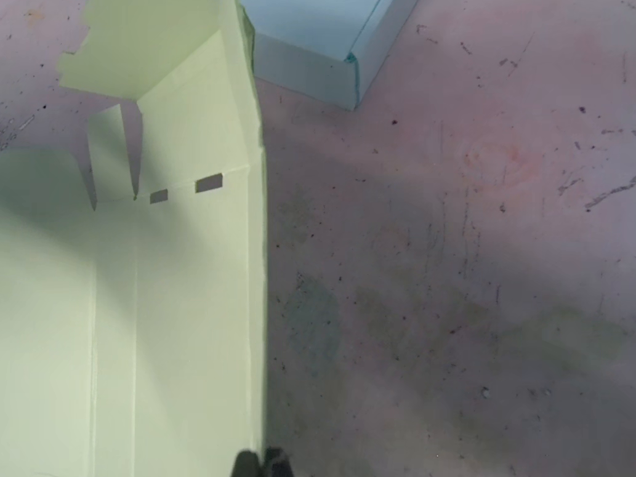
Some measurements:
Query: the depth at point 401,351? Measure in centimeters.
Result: ~22.3 cm
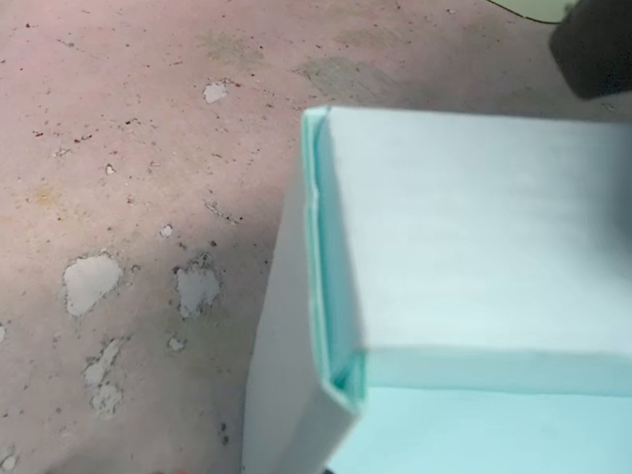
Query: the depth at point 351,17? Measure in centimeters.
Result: ~28.4 cm
